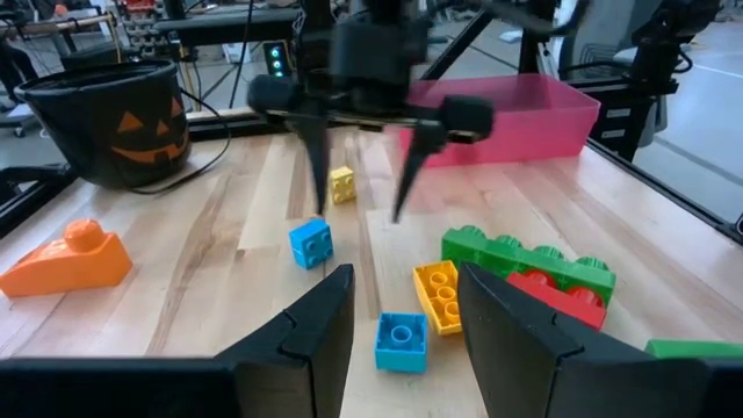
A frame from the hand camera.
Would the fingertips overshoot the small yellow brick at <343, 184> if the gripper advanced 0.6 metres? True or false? True.
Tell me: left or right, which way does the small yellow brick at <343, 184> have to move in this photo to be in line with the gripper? Right.
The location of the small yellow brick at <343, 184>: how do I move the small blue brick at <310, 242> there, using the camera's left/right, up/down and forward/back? Right by 0.020 metres, up by 0.057 metres, forward by 0.096 metres.
